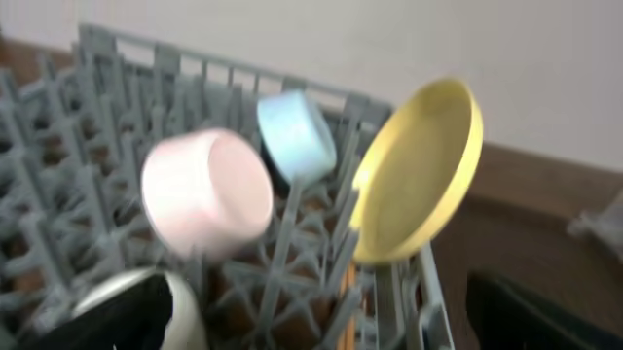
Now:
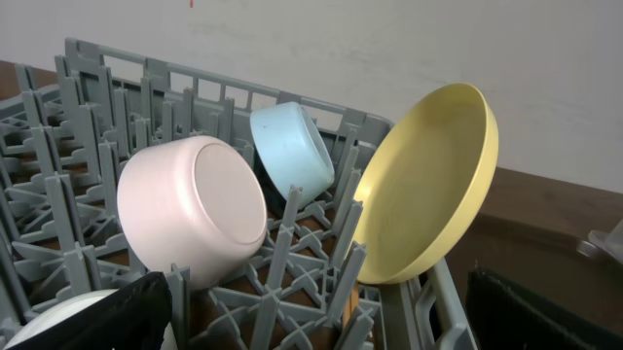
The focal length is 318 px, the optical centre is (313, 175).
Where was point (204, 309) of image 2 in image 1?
[219, 281]
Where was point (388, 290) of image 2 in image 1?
[382, 265]
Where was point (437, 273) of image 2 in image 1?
[421, 254]
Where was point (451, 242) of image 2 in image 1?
[436, 229]
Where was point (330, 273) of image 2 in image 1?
[330, 250]
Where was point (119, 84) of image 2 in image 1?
[131, 69]
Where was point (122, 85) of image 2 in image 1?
[134, 70]
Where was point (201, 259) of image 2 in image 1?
[217, 240]
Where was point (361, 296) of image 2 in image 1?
[358, 270]
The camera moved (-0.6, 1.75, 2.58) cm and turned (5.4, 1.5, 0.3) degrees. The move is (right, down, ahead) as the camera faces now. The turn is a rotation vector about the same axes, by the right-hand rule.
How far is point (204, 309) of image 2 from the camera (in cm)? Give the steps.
In image 1: (219, 281)
Lens distortion: small
Corrected for the turn = (219, 281) rotated by (-5.4, -1.5, -0.3) degrees = (207, 317)
Shift in y = 317 - 309 = 8 px, too small to triangulate
Depth by eye ≈ 24.7 cm
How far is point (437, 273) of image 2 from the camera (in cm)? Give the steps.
In image 1: (421, 254)
Lens distortion: small
Corrected for the turn = (421, 254) rotated by (-5.4, -1.5, -0.3) degrees = (415, 285)
Shift in x = 415 - 437 = -22 px
Pixels from centre = 415 - 313 = 102 px
Depth = (focal length · move right - pixels from centre · move ahead) / shift = (318 · (-0.6) - 102 · 2.58) / (-22) = (-190.8 - 263.16) / (-22) = -453.96 / (-22) = 20.6 cm
